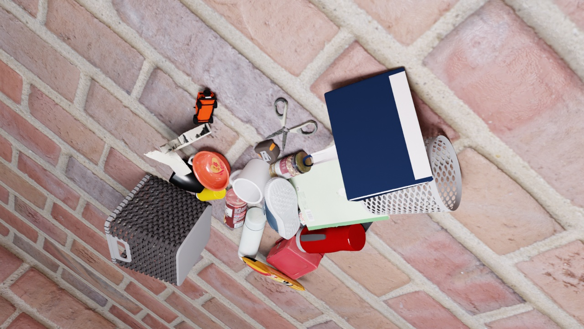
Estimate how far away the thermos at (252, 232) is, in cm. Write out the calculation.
Opposite edges: (254, 207), (241, 258)
True span across the view ~ 17.4 cm
Span in the image = sqrt((254 - 241)**2 + (258 - 207)**2) = 53 px
Focal length ~ 420 px
Distance from the camera = focal length * true span / span in the image = 420 * 17.4 / 53 = 137.9 cm
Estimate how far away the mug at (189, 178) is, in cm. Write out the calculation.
Opposite edges: (174, 172), (199, 193)
True span across the view ~ 10.0 cm
Span in the image = sqrt((199 - 174)**2 + (193 - 172)**2) = 33 px
Distance from the camera = focal length * true span / span in the image = 420 * 10.0 / 33 = 127.3 cm
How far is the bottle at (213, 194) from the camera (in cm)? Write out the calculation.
Opposite edges: (195, 194), (225, 194)
True span across the view ~ 9.3 cm
Span in the image = 225 - 195 = 30 px
Distance from the camera = focal length * true span / span in the image = 420 * 9.3 / 30 = 130.2 cm
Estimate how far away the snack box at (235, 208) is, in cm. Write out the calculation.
Opposite edges: (232, 188), (229, 227)
True span across the view ~ 12.3 cm
Span in the image = sqrt((232 - 229)**2 + (227 - 188)**2) = 39 px
Distance from the camera = focal length * true span / span in the image = 420 * 12.3 / 39 = 132.5 cm
